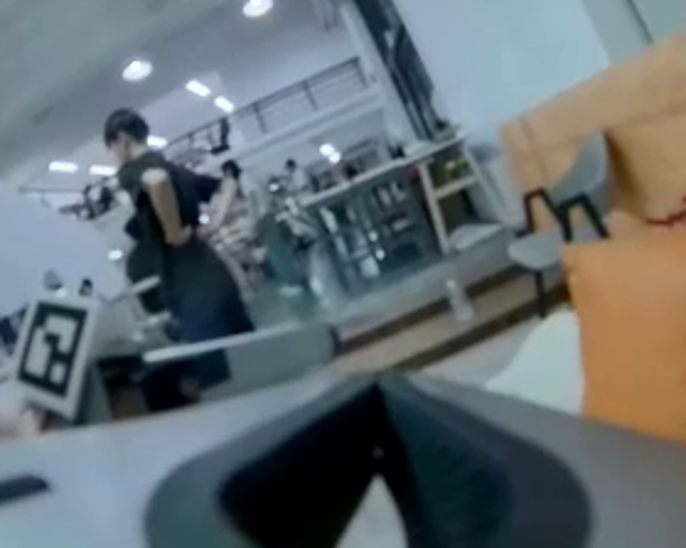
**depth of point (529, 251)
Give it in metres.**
1.38 m from the camera.

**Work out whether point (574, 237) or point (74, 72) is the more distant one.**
Point (74, 72) is further away.

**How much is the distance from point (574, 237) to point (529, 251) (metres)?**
About 0.21 m, straight-line.

